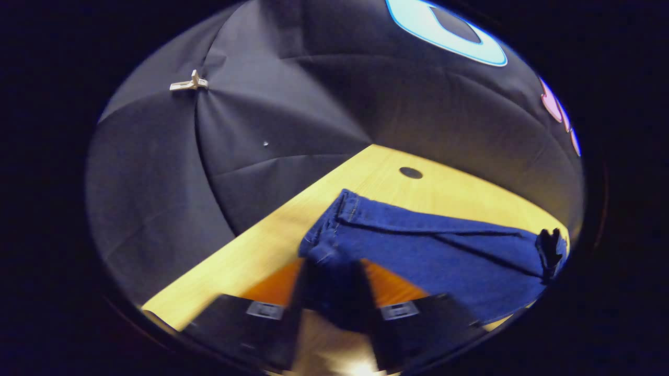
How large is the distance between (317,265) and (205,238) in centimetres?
41.4

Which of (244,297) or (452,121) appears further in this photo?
(452,121)

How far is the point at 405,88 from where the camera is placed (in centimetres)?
29.3

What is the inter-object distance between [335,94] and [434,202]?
0.388 m

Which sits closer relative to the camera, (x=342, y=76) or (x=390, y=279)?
(x=390, y=279)

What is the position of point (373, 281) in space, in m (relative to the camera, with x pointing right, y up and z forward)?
(0.026, -0.068, 0.094)

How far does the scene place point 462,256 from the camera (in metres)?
0.143

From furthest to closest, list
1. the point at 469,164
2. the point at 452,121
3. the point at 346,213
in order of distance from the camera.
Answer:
the point at 469,164, the point at 452,121, the point at 346,213

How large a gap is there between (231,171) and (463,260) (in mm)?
542

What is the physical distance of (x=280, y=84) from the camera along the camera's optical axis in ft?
1.165

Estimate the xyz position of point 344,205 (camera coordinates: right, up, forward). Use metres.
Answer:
(0.014, -0.021, 0.212)

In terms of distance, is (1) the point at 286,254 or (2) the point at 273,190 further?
(2) the point at 273,190

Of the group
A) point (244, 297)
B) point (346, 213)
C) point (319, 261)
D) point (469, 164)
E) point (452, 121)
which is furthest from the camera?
point (469, 164)

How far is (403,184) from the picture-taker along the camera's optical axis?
0.308 meters

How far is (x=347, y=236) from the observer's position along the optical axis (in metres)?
0.173

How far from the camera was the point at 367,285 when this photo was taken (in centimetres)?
9.0

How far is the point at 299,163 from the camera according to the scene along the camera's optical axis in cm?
49.9

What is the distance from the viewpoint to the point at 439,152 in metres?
0.390

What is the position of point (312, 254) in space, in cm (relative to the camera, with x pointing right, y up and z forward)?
(-1.9, -6.4, 14.0)

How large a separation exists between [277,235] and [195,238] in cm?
36.5

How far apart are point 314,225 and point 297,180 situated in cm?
33.7

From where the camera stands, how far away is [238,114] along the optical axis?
13.92 inches

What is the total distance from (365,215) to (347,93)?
37.3cm
